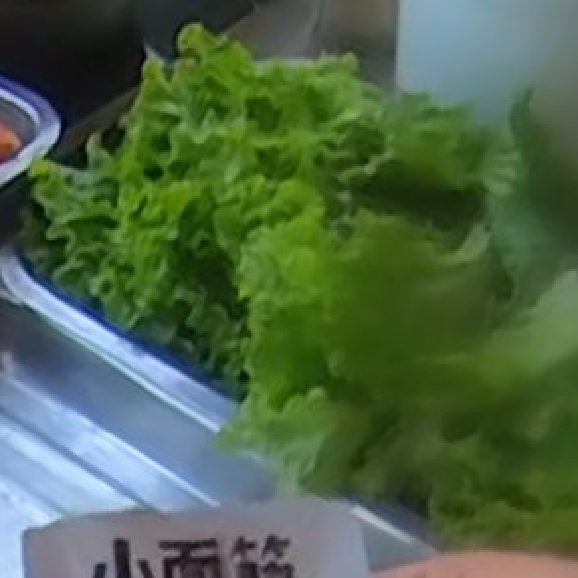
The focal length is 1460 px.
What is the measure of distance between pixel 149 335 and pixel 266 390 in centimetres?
7.5

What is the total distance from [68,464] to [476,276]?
8.14 inches

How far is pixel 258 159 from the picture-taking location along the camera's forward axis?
2.188ft

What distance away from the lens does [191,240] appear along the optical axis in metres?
0.657

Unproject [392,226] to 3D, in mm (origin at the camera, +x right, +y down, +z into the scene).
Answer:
(47, -28, 660)

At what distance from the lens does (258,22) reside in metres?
0.962

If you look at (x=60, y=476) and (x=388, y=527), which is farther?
(x=60, y=476)

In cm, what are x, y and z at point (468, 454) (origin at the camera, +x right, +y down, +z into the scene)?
(7.2, 6.6, 59.4)

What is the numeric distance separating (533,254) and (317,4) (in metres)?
0.299

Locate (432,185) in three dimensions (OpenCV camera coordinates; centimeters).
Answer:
(7.0, -5.1, 71.5)

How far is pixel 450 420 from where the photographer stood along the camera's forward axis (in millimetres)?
600

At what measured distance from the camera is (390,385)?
0.597m

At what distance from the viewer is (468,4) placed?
0.770 metres

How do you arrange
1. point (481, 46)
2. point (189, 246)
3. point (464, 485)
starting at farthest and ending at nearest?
point (481, 46) > point (189, 246) > point (464, 485)

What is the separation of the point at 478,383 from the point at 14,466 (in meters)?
0.217

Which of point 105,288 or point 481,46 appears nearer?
point 105,288

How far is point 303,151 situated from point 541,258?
12.5cm

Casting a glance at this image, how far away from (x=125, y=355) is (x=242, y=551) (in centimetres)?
25.9

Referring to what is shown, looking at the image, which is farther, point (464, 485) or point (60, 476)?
point (60, 476)

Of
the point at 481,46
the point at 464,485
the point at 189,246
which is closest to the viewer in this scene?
the point at 464,485

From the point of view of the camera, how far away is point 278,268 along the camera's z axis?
1.901 feet

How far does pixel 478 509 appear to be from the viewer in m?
0.587

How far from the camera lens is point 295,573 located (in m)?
0.423
